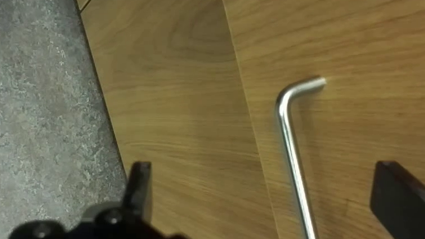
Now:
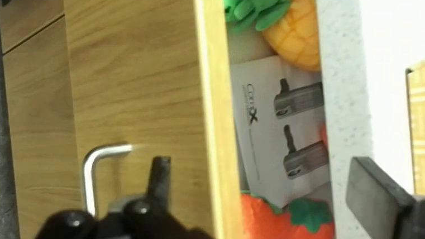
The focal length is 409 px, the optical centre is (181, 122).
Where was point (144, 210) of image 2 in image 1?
on the gripper
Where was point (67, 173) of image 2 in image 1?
[160, 128]
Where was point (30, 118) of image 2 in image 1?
[116, 74]
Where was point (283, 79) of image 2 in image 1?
out of view
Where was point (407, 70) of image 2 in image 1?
out of view
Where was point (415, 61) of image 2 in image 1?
out of view
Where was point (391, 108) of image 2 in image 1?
out of view
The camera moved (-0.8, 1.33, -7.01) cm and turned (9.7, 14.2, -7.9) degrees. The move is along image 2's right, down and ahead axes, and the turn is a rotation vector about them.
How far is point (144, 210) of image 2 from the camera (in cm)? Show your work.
Match in image 1: it moves with the camera, so can't triangulate
Estimated depth ≈ 11.9 cm
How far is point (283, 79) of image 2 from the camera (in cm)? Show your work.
Match in image 1: out of view, so can't triangulate
Estimated depth ≈ 43.3 cm
